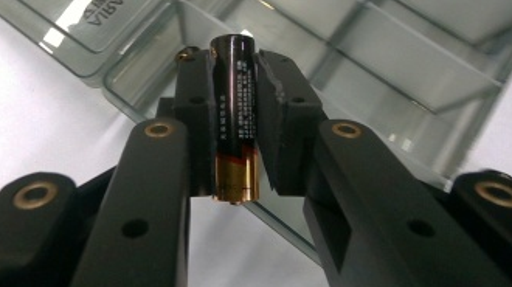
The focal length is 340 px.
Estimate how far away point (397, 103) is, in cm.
17.5
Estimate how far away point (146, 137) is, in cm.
7.7
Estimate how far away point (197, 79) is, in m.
0.099
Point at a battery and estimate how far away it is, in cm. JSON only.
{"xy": [231, 47], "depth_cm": 11.7}
